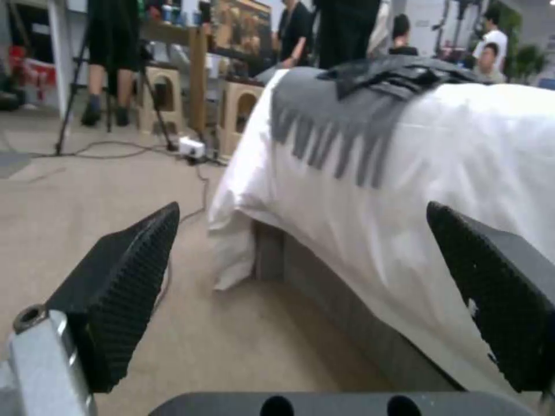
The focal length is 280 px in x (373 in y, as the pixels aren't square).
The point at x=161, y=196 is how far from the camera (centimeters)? 143cm.
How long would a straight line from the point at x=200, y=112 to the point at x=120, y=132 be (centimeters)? 71cm.
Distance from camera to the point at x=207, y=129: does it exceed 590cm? Nope.
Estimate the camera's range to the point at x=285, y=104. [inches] 28in.
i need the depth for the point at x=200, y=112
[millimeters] 2669mm.
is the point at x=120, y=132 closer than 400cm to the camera Yep.
